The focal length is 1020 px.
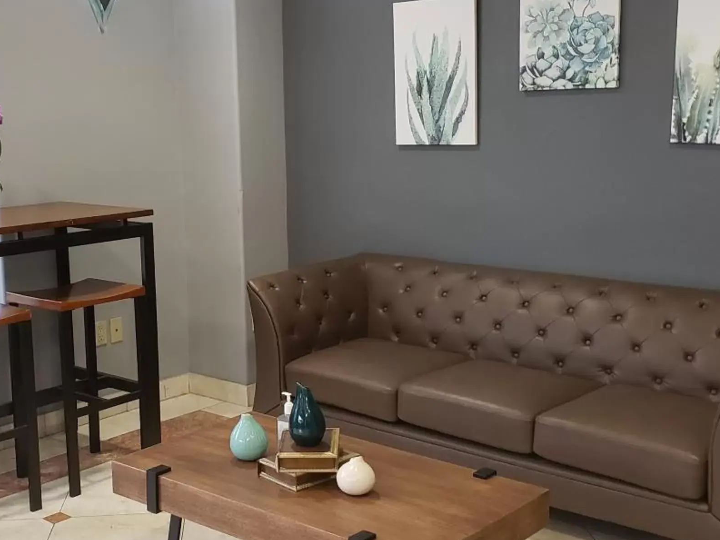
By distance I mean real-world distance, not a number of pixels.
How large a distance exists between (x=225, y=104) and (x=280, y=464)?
239 centimetres

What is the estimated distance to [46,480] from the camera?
3913 mm

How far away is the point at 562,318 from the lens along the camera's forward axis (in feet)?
12.7

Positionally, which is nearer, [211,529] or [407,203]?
[211,529]

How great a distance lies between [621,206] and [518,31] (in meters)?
0.81

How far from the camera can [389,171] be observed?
4574 mm

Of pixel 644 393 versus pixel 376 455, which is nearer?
pixel 376 455

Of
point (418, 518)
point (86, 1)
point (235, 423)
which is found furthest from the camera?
point (86, 1)

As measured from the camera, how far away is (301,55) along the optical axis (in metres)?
4.79

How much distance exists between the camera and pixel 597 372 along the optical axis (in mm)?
3780

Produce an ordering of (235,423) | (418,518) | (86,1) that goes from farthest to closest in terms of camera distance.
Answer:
(86,1)
(235,423)
(418,518)

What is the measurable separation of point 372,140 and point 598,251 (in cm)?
118

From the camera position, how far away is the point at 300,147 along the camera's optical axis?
4856 millimetres

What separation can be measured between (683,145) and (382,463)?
1.67 metres

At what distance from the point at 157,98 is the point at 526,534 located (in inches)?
116

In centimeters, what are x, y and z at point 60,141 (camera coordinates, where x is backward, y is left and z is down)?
(-438, 131, -56)

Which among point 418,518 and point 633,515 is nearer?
point 418,518

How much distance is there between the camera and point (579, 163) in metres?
3.97

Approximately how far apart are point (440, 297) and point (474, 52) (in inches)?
39.7

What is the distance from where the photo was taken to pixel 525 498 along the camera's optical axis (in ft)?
8.77

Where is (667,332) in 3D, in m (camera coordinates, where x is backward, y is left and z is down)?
(-3.61, -1.06, 0.22)

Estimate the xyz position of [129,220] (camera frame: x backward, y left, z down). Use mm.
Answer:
(-4474, 1024, -220)

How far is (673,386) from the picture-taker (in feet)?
11.8
